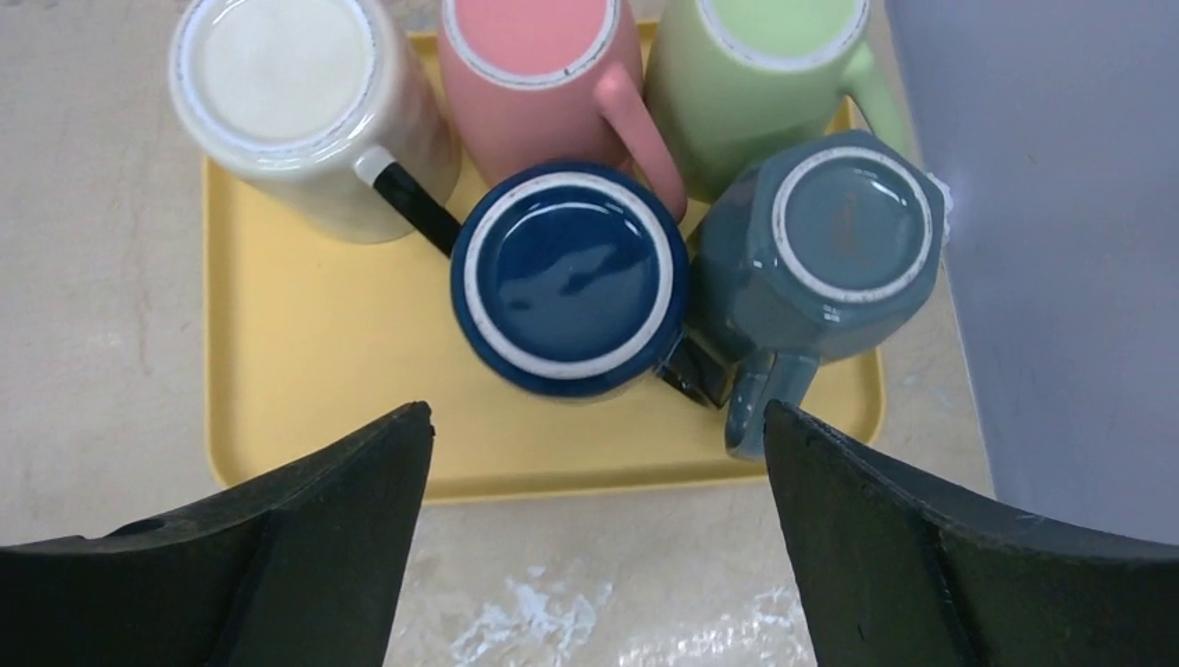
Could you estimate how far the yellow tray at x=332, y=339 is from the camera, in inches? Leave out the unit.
11.2
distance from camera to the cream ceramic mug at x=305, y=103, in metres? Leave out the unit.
0.207
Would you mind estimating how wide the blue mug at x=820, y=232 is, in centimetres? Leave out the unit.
9.0
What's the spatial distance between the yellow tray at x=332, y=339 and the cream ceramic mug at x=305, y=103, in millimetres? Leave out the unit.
115
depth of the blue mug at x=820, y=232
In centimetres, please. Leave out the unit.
17.7
